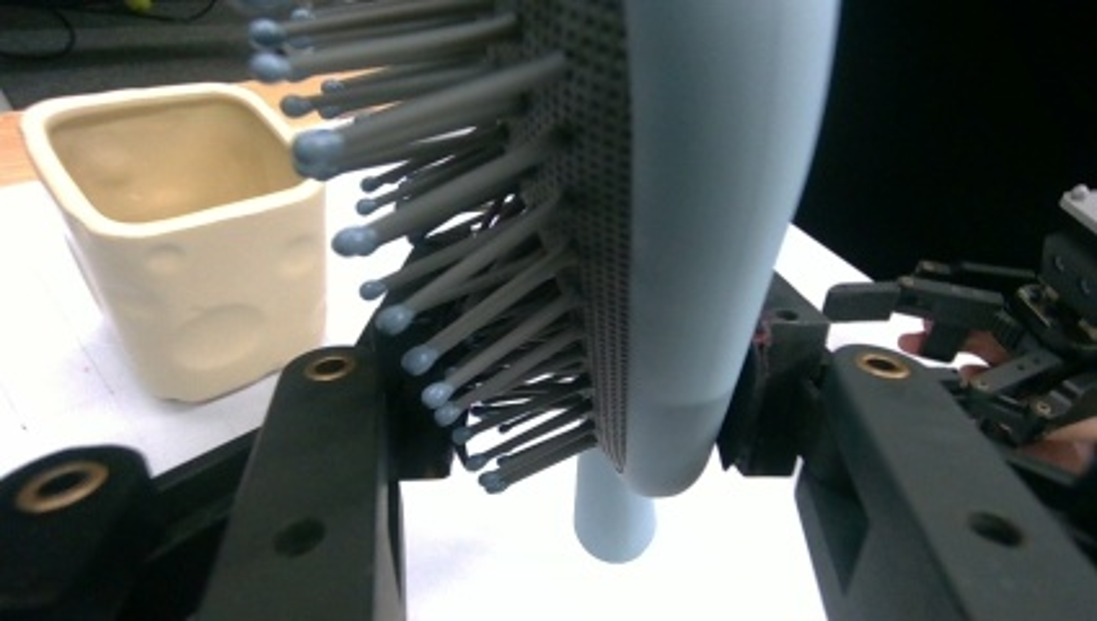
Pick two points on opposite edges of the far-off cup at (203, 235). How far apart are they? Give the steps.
Real size: about 12.6 cm
Edge pixels: (140, 90), (265, 374)
Size in the image = sqrt((265 - 140)^2 + (374 - 90)^2) = 310 px
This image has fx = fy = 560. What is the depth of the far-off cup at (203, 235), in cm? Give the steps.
Depth = focal length * real size / size in the image = 560 * 12.6 / 310 = 22.8 cm
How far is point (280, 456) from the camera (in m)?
0.063
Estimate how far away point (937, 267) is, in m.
0.313
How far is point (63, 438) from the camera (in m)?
0.230
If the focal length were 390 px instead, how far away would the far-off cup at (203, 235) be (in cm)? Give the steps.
Depth = focal length * real size / size in the image = 390 * 12.6 / 310 = 15.9 cm
